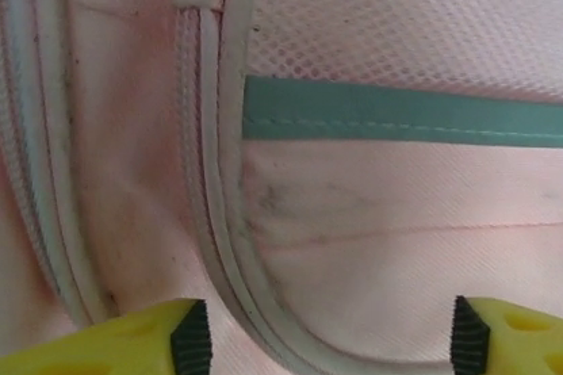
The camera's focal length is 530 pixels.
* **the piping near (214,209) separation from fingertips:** 1in.
